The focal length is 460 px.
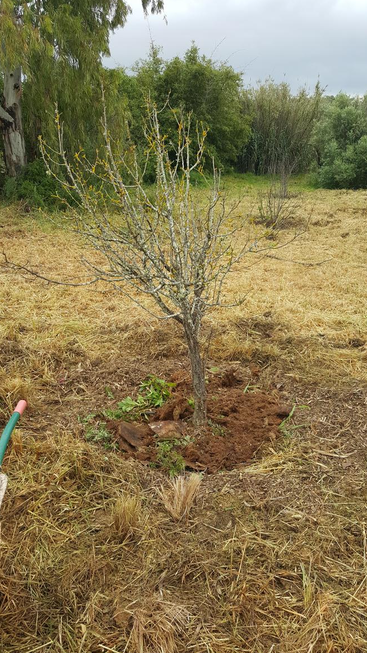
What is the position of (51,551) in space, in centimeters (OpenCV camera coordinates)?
(-57, 98, 202)

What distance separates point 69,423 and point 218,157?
15.5 metres

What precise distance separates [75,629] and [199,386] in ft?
4.46

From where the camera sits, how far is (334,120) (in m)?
15.2

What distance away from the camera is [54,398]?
3.16 metres

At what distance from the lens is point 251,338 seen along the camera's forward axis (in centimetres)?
404

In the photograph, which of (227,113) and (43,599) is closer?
(43,599)

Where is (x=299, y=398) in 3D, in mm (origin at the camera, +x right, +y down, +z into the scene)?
(790, 486, 3162)

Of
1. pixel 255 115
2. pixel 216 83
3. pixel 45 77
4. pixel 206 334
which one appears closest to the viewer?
pixel 206 334

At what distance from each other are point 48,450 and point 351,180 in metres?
14.9

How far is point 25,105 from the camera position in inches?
385

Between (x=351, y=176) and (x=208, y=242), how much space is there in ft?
45.6

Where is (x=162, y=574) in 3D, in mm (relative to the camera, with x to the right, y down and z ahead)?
(-87, 1010, 1899)

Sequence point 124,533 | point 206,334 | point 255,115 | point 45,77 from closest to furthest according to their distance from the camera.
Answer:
point 124,533
point 206,334
point 45,77
point 255,115

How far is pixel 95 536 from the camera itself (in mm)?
2091

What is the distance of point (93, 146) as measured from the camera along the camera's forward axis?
10.1m

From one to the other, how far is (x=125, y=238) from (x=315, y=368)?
179cm

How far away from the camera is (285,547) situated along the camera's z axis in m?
2.02

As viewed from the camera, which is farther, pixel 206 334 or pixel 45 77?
pixel 45 77

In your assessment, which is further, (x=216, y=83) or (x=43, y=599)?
(x=216, y=83)

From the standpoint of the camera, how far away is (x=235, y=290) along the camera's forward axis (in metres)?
5.55

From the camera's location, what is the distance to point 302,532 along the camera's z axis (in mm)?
2109

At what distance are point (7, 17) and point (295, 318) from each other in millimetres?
6441
